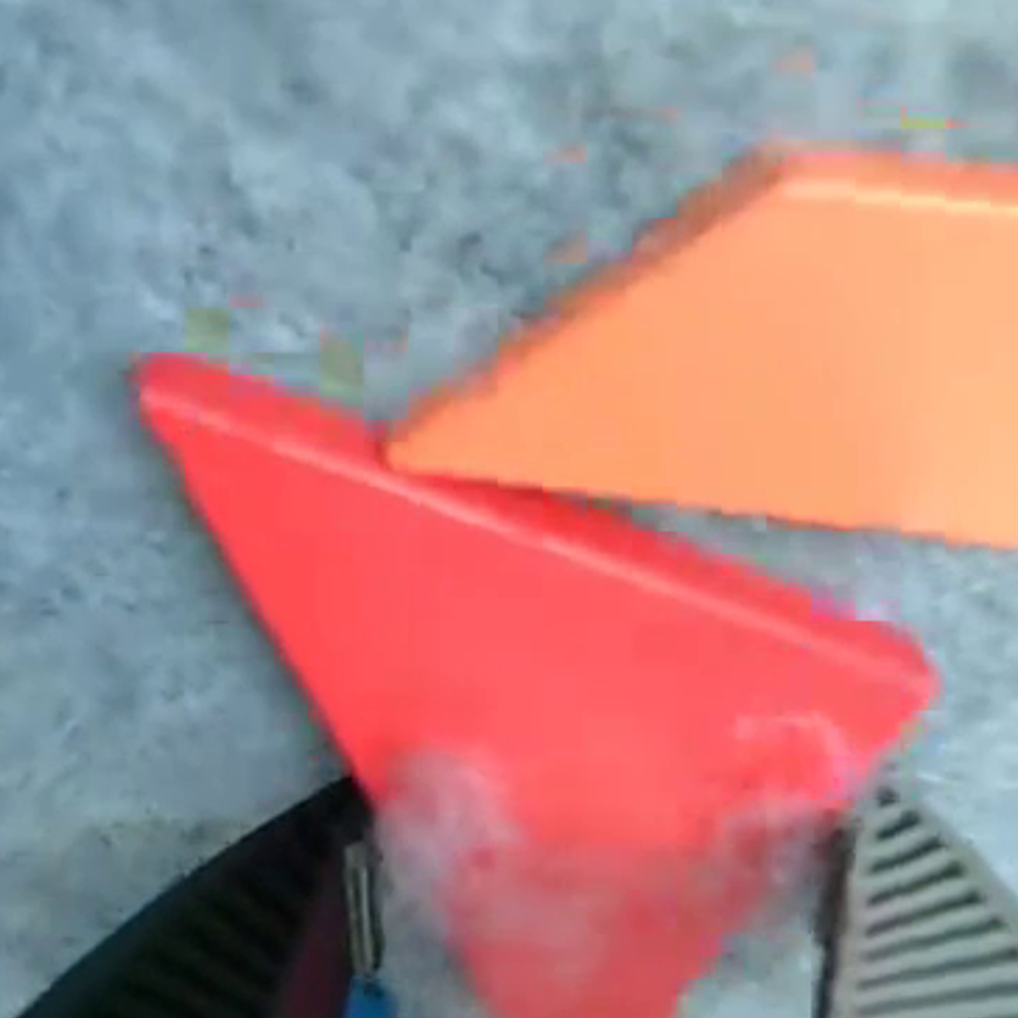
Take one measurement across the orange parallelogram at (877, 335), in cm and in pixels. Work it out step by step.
Physical size ≈ 2.7 cm
Edges: (855, 526), (898, 156)
Apparent size = sqrt((898 - 855)^2 + (526 - 156)^2) = 372 px
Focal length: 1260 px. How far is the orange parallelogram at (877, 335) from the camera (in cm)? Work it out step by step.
Depth = focal length * physical size / apparent size = 1260 * 2.7 / 372 = 9.1 cm
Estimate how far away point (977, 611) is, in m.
0.104
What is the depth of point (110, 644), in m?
0.113
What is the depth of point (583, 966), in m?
0.124
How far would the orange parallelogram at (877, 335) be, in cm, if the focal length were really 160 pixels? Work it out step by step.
Depth = focal length * physical size / apparent size = 160 * 2.7 / 372 = 1.2 cm
